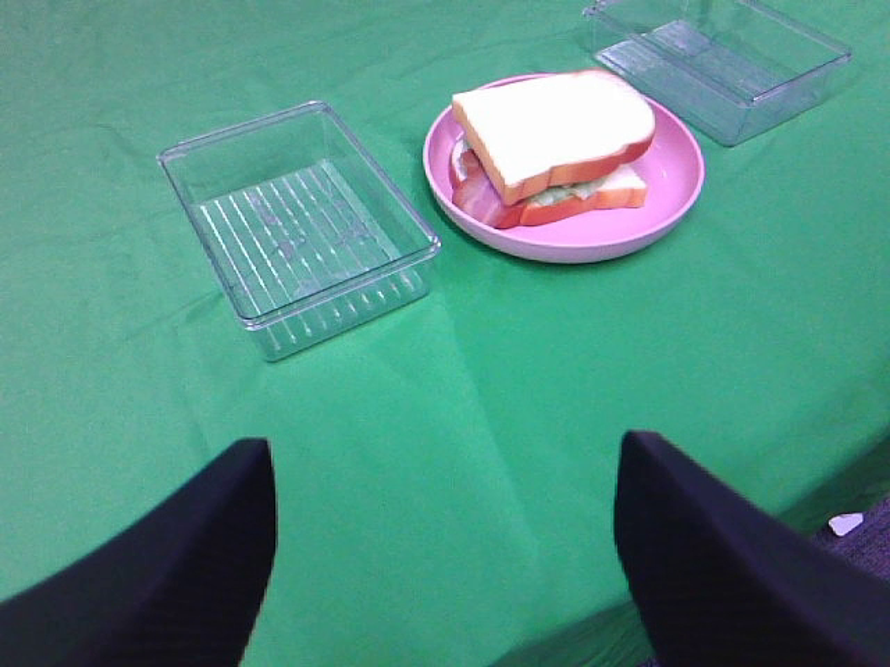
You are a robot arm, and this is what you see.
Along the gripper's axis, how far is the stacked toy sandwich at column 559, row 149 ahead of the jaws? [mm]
393

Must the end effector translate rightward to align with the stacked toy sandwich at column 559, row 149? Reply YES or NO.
YES

